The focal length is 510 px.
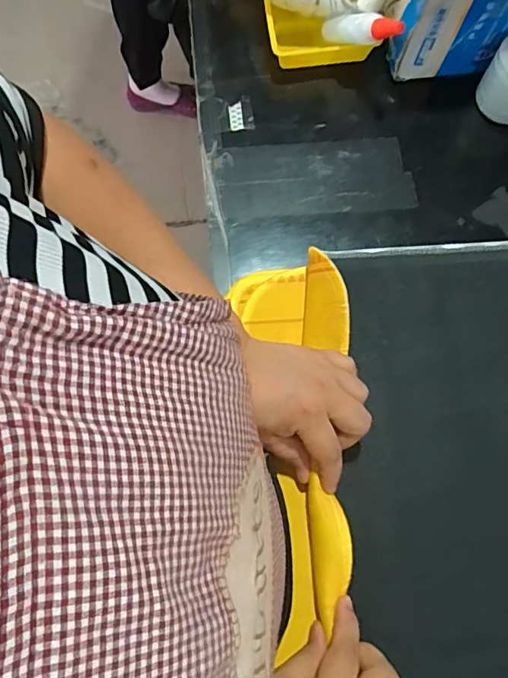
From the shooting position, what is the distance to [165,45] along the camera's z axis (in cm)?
140.8

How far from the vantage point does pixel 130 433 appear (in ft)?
0.618

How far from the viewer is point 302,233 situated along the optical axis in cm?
53.0

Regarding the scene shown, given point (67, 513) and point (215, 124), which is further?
point (215, 124)

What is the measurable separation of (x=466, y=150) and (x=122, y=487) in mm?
536

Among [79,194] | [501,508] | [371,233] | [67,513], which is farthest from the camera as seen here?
[371,233]

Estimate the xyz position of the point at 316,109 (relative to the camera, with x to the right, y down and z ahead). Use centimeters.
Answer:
(6.9, -25.0, 55.8)

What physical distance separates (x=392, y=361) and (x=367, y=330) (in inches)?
1.41

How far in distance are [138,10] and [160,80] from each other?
217 millimetres

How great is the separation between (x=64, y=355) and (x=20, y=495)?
0.154ft

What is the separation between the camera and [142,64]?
1.456 m

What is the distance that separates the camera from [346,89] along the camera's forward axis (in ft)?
1.862

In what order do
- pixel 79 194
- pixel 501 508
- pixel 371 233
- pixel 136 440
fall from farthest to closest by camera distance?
pixel 371 233 → pixel 501 508 → pixel 79 194 → pixel 136 440

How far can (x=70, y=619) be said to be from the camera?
0.157m

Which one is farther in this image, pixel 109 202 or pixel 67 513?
pixel 109 202

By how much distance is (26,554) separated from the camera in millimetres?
152

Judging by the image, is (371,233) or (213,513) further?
(371,233)

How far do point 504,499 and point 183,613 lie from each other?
0.362 metres

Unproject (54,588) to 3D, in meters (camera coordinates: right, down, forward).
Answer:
(-0.059, 0.074, 0.156)

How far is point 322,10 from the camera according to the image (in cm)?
54.5

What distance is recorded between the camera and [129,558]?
175 mm

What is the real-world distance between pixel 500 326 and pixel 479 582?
22.8cm

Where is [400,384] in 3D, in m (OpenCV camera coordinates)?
(0.131, 0.040, 0.452)
